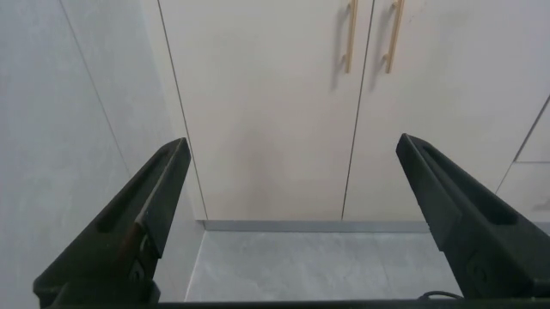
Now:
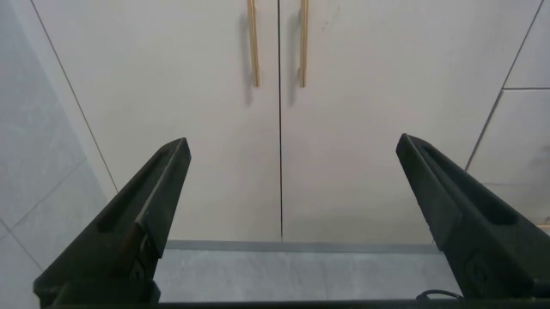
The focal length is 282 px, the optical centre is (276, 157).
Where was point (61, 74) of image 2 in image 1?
[168, 61]
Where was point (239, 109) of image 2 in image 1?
[324, 93]
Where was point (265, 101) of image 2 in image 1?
[348, 86]
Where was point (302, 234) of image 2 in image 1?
[361, 213]
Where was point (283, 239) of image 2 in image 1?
[342, 218]
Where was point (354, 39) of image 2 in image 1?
[436, 30]
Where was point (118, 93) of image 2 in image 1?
[216, 79]
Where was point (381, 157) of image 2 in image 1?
[444, 137]
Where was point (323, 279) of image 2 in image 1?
[378, 255]
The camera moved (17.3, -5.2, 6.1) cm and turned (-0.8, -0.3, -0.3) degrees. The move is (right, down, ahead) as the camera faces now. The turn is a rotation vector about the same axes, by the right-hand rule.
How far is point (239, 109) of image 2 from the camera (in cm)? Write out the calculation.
Match in image 1: (324, 93)
Lens distortion: small
Without the rotation = (324, 93) rotated by (0.8, 0.3, 0.3) degrees = (326, 89)
Shift in x = 326 − 239 = 87 px
Pixels from centre = 326 − 276 = 50 px
Depth = (focal length × move right − pixels from centre × move ahead) ÷ shift = (282 × 17.3 − 50 × 6.1) ÷ 87 = (4878.6 − 305) ÷ 87 = 4573.6 ÷ 87 = 52.6 cm
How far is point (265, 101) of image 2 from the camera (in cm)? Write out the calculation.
Match in image 1: (348, 86)
Lens distortion: small
Without the rotation = (348, 86) rotated by (0.8, 0.3, 0.3) degrees = (350, 82)
Shift in x = 350 − 265 = 85 px
Pixels from centre = 350 − 276 = 74 px
Depth = (focal length × move right − pixels from centre × move ahead) ÷ shift = (282 × 17.3 − 74 × 6.1) ÷ 85 = (4878.6 − 451.4) ÷ 85 = 4427.2 ÷ 85 = 52.1 cm
